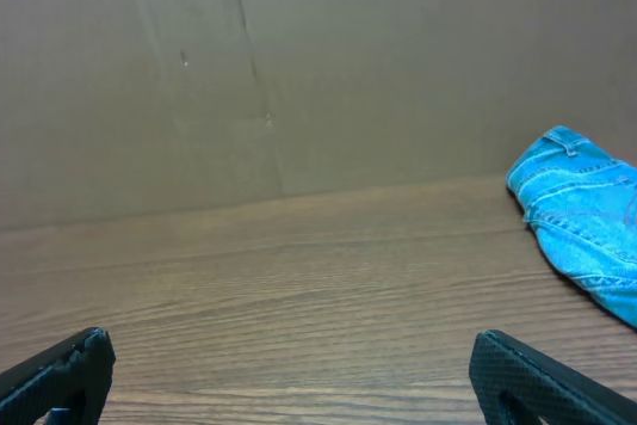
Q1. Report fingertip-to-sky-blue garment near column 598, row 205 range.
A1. The gap is 44.7 centimeters.

